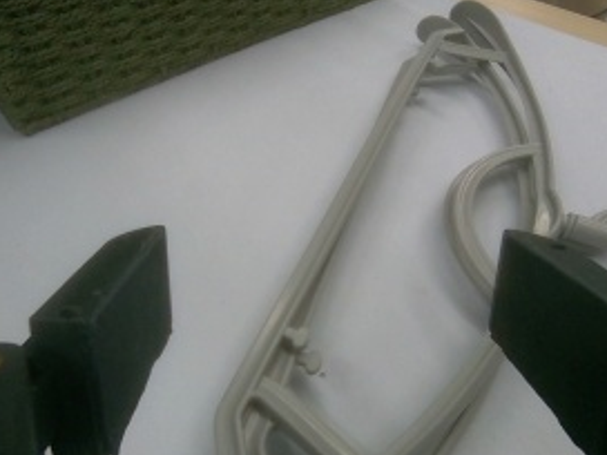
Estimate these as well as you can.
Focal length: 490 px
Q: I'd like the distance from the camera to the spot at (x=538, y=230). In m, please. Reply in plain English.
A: Approximately 0.243 metres.
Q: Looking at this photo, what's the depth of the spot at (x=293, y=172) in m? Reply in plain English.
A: Somewhere near 0.302 metres.
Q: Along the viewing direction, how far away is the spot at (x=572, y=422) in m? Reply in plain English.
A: 0.081 metres, roughly.
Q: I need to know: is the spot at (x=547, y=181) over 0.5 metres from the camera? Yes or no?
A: no
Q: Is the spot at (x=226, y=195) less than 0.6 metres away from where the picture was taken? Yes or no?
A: yes
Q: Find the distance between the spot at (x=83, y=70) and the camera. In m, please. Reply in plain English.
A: That's 0.334 metres.
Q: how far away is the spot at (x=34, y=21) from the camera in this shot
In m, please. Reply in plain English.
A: Roughly 0.299 metres from the viewpoint.
